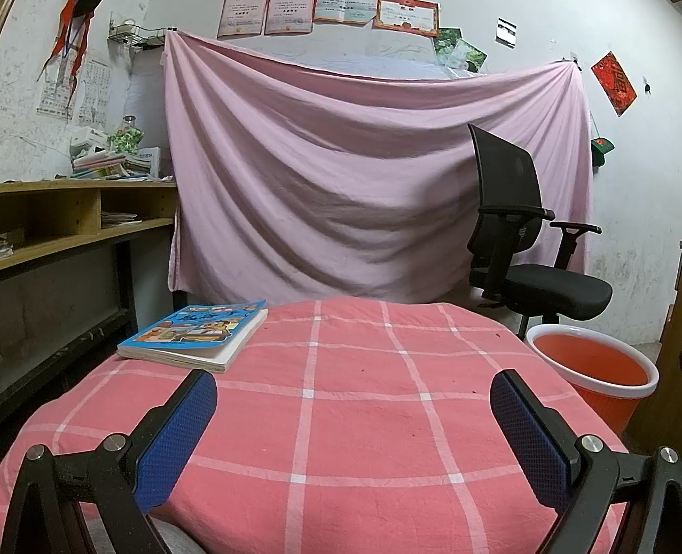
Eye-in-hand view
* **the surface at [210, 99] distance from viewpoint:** 104.0 centimeters
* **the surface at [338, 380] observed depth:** 30.7 centimeters
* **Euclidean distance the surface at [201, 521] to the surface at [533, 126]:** 160.5 centimeters
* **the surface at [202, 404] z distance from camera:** 9.9 centimeters
